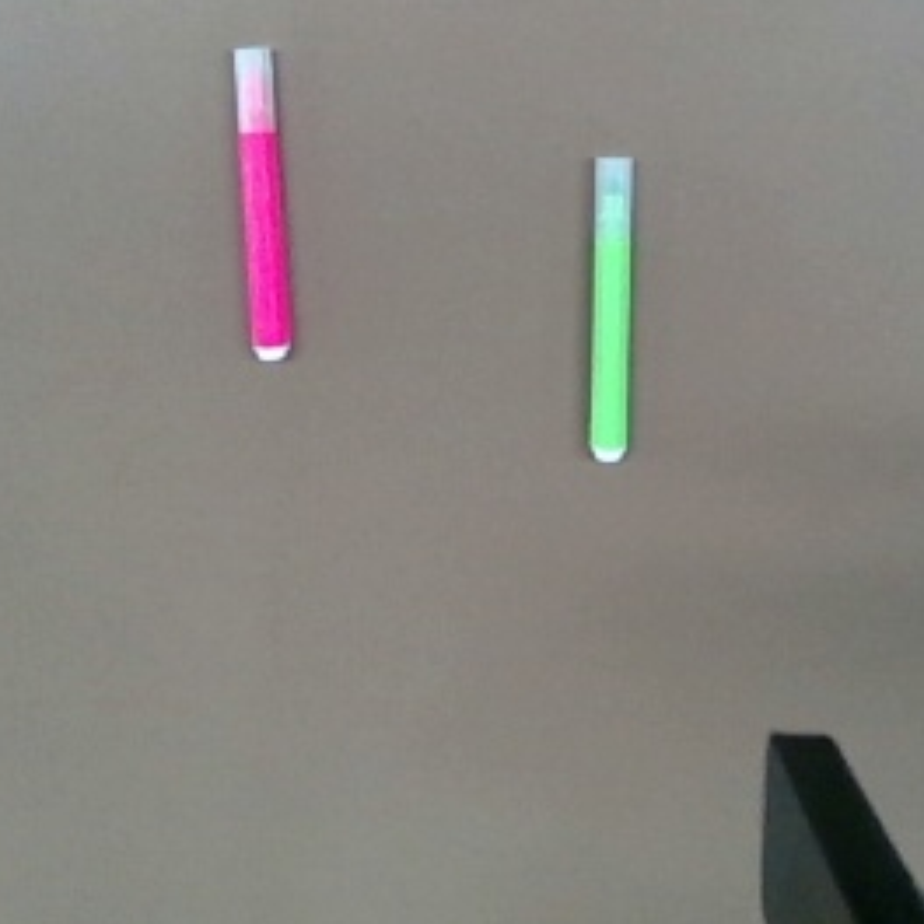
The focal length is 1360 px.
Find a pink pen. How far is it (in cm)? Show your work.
Position in the image: (257, 61)
Endpoints: (250, 50), (274, 358)
Size in pixels = √((274 − 250)² + (358 − 50)²) = 309 px
Physical size ≈ 13.1 cm
Distance from the camera = focal length × physical size / size in pixels = 1360 × 13.1 / 309 = 57.7 cm
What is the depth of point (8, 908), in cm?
62.6
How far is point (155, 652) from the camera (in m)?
0.61
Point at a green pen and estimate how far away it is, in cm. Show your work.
Position in the image: (614, 173)
Endpoints: (607, 460), (614, 159)
Size in pixels = √((614 − 607)² + (460 − 159)²) = 301 px
Physical size ≈ 13.1 cm
Distance from the camera = focal length × physical size / size in pixels = 1360 × 13.1 / 301 = 59.2 cm
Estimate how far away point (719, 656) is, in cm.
61.4
